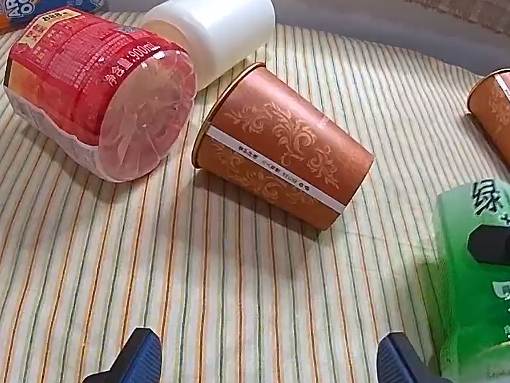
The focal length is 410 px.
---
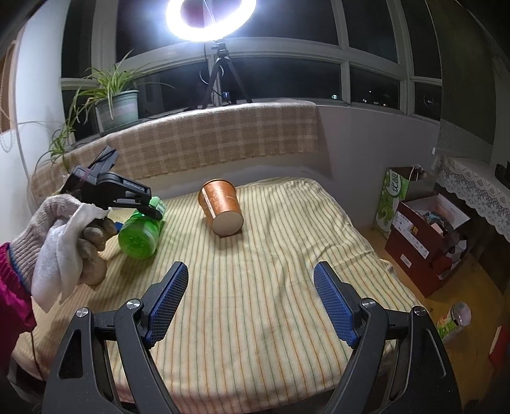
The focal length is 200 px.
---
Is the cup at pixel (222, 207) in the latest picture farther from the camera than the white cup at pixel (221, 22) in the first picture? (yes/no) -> yes
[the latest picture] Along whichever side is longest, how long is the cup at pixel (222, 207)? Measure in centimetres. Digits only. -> 10.3
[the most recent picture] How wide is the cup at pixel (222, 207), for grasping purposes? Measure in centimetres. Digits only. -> 5.7
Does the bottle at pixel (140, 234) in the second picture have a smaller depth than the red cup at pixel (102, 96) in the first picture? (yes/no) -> no
